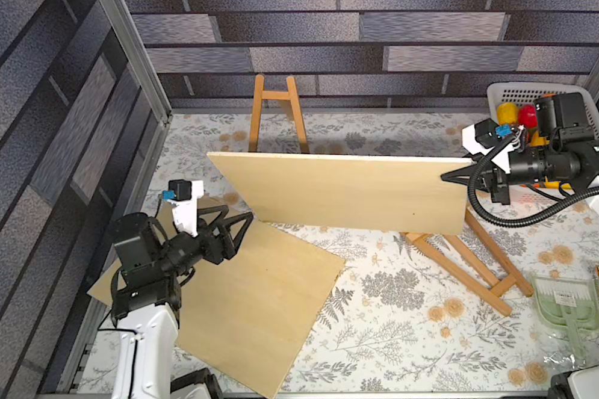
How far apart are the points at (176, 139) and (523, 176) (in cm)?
89.8
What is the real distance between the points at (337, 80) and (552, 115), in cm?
68.0
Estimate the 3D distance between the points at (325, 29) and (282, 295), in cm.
62.9
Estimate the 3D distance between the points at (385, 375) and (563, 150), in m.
0.520
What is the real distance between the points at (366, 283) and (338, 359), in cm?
15.7
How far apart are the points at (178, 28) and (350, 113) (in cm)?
49.4
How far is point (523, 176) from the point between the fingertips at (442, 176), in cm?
12.6
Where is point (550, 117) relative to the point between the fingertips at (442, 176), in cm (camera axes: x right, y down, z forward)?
13.9, -9.0, -8.4
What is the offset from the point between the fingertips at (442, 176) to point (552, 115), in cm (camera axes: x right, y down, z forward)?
13.9, -9.3, -9.0
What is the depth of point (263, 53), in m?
1.135
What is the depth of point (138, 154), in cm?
116.0
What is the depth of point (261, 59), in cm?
114.5
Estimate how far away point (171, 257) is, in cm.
68.2
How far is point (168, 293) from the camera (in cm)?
60.6
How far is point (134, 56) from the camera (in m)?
1.096
